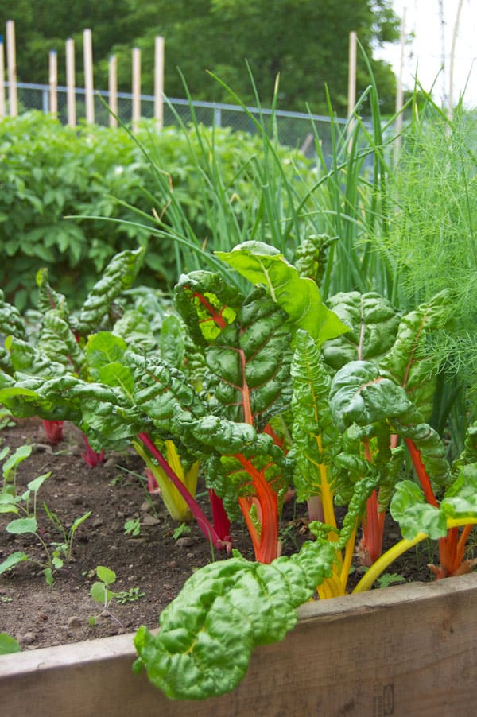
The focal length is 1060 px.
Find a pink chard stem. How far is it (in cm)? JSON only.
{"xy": [185, 496], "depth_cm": 137.5}
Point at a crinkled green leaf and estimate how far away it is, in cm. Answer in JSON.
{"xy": [228, 620], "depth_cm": 104.2}
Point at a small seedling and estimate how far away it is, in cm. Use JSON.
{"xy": [109, 594], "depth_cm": 123.4}
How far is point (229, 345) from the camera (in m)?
1.28
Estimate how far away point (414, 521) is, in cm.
109.3
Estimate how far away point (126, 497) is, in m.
1.58
